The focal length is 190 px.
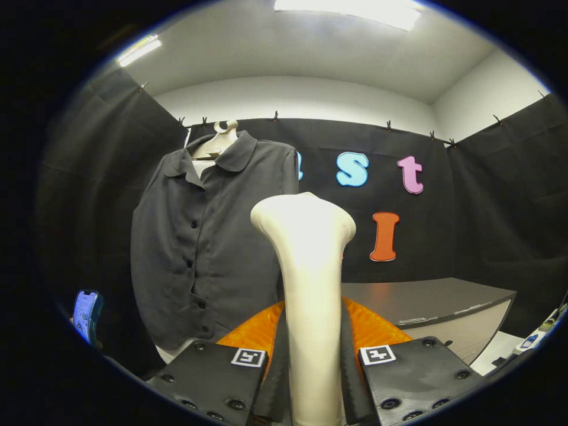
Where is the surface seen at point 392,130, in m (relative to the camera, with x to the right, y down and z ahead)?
(0.779, -0.731, 1.165)

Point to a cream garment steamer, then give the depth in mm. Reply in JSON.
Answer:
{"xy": [308, 278], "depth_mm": 115}

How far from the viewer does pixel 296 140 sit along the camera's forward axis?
1.187 metres

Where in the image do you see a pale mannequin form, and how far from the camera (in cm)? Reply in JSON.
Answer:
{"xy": [221, 139], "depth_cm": 50.2}

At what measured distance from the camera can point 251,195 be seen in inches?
16.46

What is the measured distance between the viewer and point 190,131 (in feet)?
4.456

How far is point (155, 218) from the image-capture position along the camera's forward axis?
41.5 centimetres

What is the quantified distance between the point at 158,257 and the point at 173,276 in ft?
0.205

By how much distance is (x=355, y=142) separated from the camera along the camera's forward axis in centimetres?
115.1

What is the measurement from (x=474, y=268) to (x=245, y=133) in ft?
4.769

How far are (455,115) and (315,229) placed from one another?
2.688 meters

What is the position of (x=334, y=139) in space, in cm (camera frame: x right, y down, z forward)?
(31.6, -55.9, 116.8)

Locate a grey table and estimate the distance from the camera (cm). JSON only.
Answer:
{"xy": [434, 302], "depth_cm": 30.0}

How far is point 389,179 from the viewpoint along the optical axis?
1.072 meters

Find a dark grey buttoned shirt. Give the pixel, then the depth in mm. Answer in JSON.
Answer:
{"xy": [209, 242], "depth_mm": 392}

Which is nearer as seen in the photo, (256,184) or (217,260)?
(217,260)

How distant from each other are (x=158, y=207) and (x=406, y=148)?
1.459 m

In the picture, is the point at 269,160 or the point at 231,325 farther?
the point at 269,160

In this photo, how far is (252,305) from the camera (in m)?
0.347

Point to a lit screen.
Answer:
[86, 313]

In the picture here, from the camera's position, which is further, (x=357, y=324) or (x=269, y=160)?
(x=269, y=160)

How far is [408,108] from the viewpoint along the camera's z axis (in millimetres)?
1809
